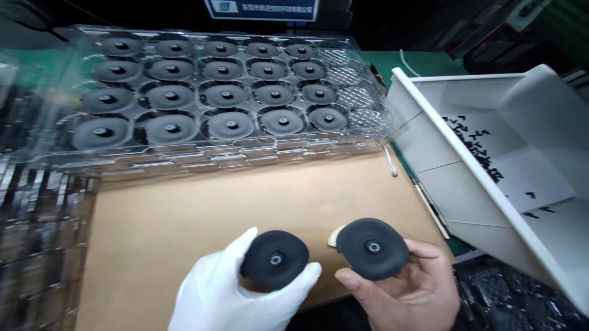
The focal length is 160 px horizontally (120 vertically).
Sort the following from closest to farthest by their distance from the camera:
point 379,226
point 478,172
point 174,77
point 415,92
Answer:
point 379,226, point 478,172, point 415,92, point 174,77

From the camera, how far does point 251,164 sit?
0.285m

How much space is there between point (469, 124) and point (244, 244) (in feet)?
1.884

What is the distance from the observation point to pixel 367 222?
144 millimetres

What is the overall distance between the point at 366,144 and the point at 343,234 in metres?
0.216

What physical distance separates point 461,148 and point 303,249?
267 mm

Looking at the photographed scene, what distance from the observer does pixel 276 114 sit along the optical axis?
24.4 centimetres

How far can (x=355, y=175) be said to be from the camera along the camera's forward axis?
0.290 m

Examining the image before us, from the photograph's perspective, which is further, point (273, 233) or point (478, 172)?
point (478, 172)

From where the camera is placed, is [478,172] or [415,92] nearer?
[478,172]

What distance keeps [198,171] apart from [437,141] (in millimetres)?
394

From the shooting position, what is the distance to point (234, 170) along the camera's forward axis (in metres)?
0.284

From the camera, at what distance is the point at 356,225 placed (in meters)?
0.144

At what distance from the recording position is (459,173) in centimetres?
20.7

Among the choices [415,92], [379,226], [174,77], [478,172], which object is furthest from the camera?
[174,77]

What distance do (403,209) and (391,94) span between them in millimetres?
292

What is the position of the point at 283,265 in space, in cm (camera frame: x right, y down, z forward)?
(-1.0, 12.6, 14.6)

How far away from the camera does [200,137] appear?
0.222 m

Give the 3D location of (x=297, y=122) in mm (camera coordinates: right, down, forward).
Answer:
(6, -89, 244)

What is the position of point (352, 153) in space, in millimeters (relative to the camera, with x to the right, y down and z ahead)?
(120, -32, 309)

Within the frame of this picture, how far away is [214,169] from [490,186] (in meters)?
0.398

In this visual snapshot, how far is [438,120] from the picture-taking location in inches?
8.44
